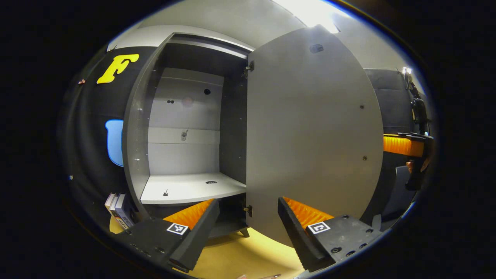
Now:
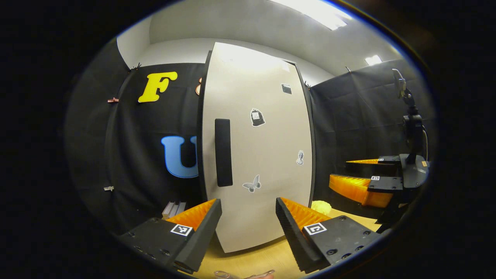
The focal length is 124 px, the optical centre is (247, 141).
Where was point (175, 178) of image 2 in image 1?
[115, 167]
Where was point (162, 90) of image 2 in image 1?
[119, 71]
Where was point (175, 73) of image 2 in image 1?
[137, 56]
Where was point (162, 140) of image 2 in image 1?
[106, 124]
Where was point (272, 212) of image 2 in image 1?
hidden
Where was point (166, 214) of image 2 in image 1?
[108, 206]
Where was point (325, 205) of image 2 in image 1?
hidden
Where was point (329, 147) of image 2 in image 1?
hidden
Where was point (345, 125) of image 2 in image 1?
hidden
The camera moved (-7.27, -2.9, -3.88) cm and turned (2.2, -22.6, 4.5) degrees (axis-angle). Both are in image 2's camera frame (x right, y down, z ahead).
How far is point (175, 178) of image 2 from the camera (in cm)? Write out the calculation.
Same point in image 1: (115, 167)
Lens distortion: too large to triangulate
Estimated depth: about 65.8 cm
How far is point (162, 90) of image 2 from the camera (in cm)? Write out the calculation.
Same point in image 1: (119, 71)
Lens distortion: too large to triangulate
Estimated depth: about 68.6 cm
